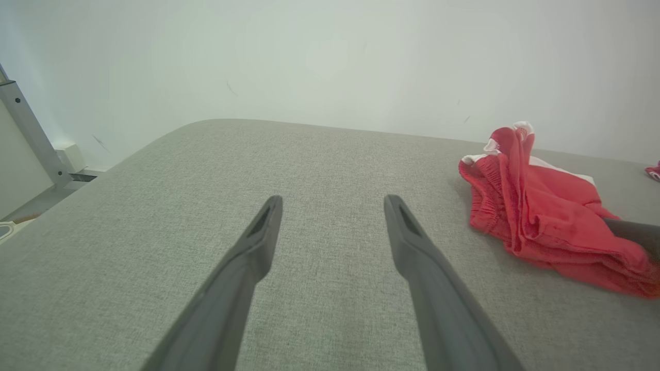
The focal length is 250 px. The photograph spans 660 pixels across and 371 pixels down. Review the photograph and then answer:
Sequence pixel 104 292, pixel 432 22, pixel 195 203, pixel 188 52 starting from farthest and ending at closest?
pixel 188 52, pixel 432 22, pixel 195 203, pixel 104 292

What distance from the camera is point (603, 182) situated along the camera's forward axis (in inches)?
13.67

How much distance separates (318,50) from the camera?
1.821ft

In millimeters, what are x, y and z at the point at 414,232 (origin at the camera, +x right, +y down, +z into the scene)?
(29, 13, 88)

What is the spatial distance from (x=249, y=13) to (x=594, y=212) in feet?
2.19

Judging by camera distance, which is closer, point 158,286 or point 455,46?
point 158,286

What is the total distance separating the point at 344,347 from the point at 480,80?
2.067 ft

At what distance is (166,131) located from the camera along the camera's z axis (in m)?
0.69

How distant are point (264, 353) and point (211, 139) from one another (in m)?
0.34

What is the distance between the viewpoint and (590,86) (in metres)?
0.53

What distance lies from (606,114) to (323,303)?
81.2 centimetres

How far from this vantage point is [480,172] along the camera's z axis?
0.27 m

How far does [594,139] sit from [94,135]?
1.40 m

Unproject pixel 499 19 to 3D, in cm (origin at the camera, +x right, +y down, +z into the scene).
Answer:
(34.6, -36.5, 49.0)

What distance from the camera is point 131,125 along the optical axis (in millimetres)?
696

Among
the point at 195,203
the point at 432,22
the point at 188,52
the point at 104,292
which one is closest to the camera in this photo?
the point at 104,292

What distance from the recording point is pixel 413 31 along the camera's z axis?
20.43 inches

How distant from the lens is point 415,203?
0.27m

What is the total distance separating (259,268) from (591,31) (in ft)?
2.57

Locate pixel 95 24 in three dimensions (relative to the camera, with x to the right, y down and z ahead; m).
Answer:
(-0.574, -0.418, 0.554)

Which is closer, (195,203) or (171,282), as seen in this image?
(171,282)

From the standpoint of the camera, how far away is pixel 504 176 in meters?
0.24
